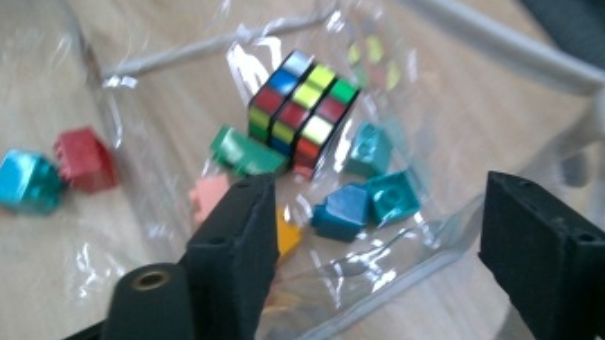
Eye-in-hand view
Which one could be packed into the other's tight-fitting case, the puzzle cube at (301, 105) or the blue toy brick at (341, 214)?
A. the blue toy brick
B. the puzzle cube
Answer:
A.
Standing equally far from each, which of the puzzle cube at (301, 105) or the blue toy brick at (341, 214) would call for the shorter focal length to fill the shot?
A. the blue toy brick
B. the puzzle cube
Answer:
B.
